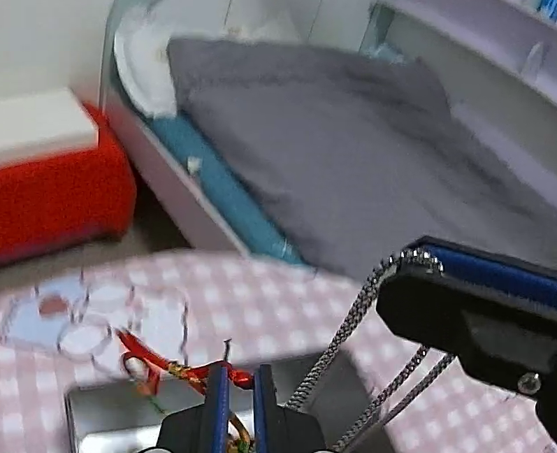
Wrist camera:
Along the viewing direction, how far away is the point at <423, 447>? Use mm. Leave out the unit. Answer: 257
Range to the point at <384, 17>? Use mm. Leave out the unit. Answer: 1736
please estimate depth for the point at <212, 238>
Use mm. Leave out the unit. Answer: 900
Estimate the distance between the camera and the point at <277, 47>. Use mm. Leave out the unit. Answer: 1219
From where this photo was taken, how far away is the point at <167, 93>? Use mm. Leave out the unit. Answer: 1087
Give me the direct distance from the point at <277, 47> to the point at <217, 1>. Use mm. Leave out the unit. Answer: 294
